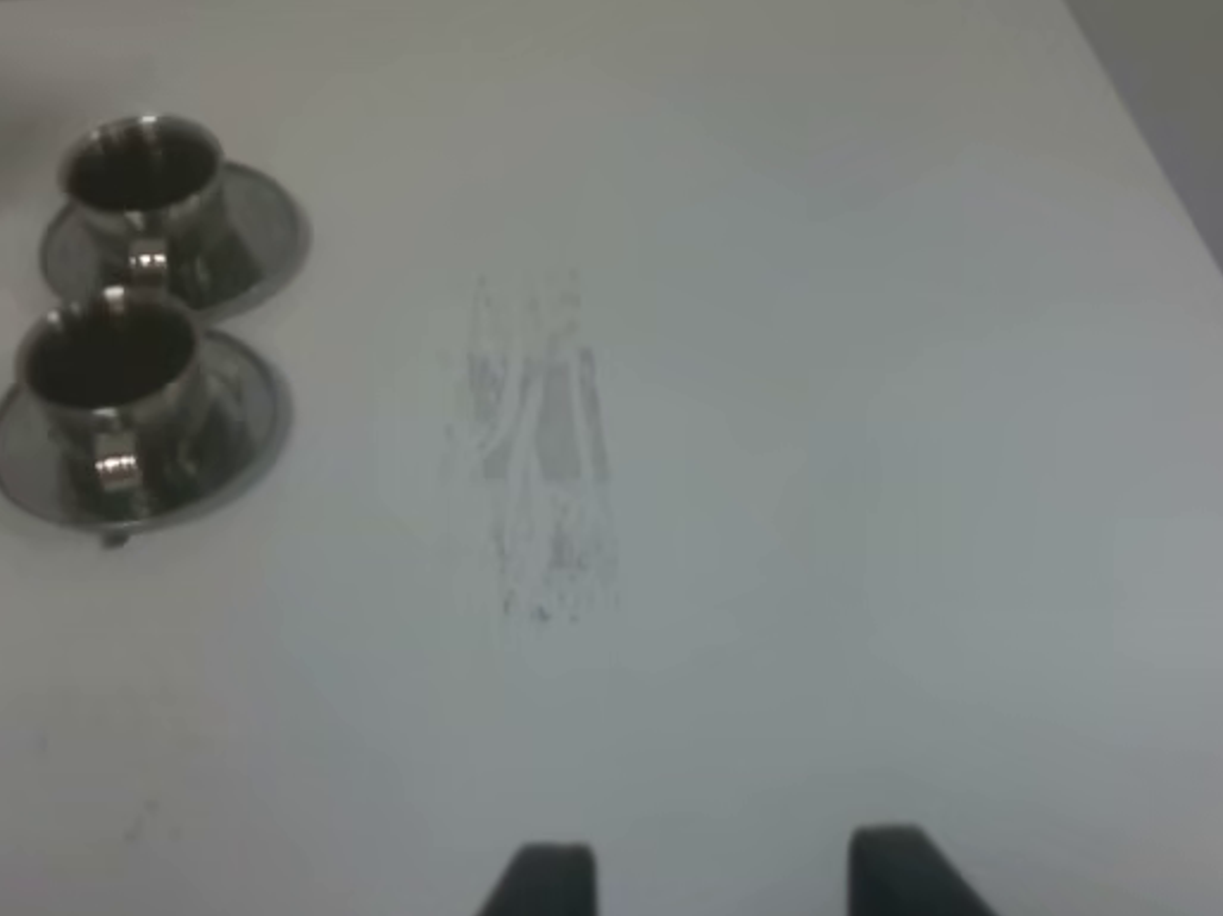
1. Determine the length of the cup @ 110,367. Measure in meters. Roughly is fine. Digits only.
0.07
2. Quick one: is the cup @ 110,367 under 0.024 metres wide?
Nope.
